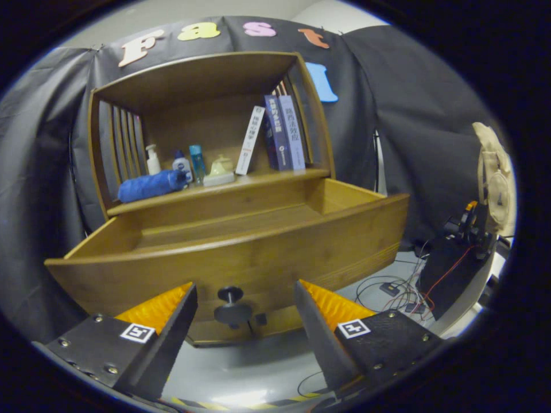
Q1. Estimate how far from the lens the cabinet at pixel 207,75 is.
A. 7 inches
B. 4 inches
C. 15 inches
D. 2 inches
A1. C

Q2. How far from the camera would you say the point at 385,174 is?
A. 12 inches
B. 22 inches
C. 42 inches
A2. C

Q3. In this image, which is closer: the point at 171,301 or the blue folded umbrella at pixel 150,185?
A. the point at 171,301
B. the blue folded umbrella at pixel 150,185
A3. A

